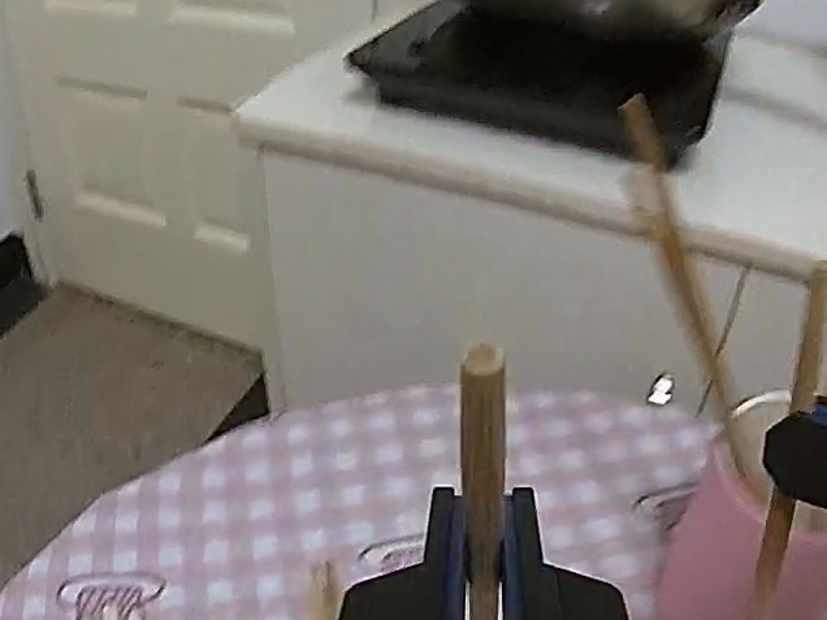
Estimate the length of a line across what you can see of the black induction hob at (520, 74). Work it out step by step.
Real span ≈ 28.3 cm
Edge pixels: (353, 51), (714, 102)
Span in the image = sqrt((714 - 353)^2 + (102 - 51)^2) = 365 px
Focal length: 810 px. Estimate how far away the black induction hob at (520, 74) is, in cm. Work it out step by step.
Depth = focal length * real span / span in the image = 810 * 28.3 / 365 = 62.8 cm
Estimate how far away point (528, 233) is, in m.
0.56
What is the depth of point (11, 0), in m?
1.24
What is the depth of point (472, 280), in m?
0.60
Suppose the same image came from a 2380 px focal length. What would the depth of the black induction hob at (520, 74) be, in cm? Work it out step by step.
Depth = focal length * real span / span in the image = 2380 * 28.3 / 365 = 184.5 cm
